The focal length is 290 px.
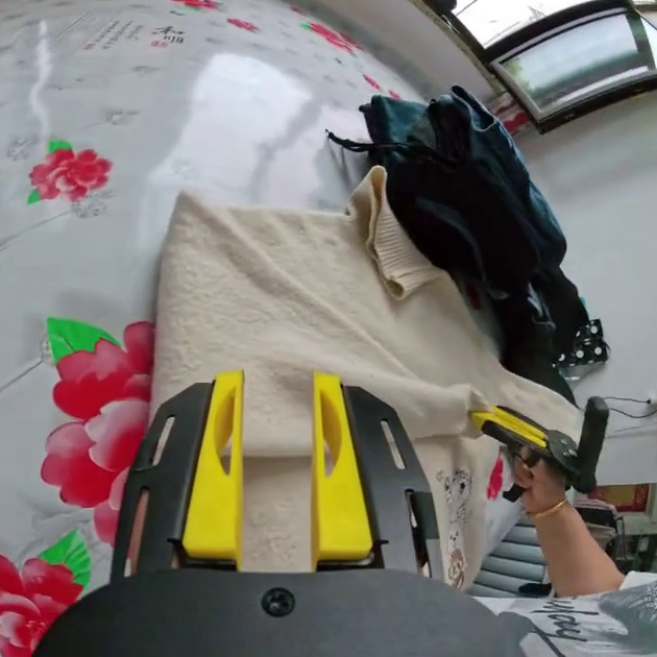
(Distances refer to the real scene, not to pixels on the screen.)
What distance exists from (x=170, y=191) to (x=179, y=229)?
6.4 cm

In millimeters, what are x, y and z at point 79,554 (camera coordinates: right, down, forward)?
(-155, 139, 102)

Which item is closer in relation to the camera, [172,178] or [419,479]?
[419,479]

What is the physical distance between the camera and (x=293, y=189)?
12.80 inches

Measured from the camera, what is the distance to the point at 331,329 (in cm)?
26.0

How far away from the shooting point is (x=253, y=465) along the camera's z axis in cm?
18.7

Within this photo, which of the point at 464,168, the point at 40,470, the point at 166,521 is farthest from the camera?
the point at 464,168

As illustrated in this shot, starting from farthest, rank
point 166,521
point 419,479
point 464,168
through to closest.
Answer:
point 464,168 > point 419,479 > point 166,521

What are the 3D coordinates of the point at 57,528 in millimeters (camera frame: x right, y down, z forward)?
(-166, 119, 100)

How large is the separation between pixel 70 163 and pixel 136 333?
0.177 meters

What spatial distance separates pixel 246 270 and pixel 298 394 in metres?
0.106

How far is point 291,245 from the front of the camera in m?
0.273

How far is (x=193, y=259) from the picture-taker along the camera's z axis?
0.200 metres

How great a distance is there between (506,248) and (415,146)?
221 millimetres

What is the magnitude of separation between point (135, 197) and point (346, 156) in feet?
1.082

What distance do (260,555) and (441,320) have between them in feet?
1.253

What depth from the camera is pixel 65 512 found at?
4.25 inches

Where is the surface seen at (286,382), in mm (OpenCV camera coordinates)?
(-32, 40, 215)

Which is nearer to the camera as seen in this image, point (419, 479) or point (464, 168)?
point (419, 479)

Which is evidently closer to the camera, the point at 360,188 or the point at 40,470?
the point at 40,470

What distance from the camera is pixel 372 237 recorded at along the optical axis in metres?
0.341

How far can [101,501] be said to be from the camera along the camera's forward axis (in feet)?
0.413

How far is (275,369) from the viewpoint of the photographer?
0.214 metres
